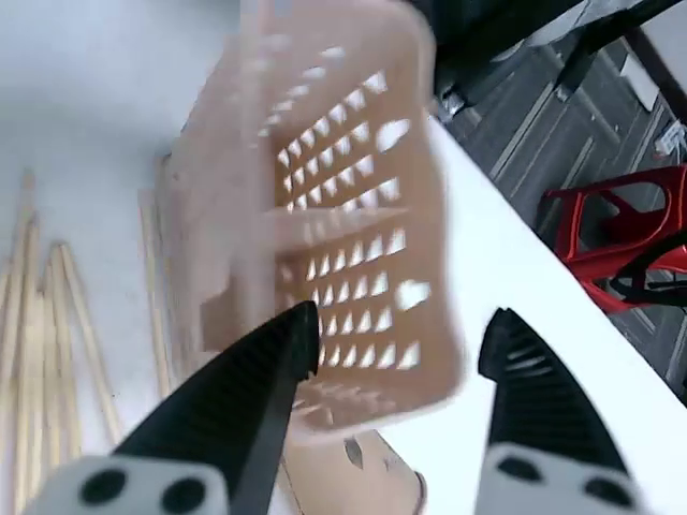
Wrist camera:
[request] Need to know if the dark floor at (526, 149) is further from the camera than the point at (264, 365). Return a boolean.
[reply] true
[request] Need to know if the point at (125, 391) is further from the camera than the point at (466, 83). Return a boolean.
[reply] false
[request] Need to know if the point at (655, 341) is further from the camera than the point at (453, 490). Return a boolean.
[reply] true
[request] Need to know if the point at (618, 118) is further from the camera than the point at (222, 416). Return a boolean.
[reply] true
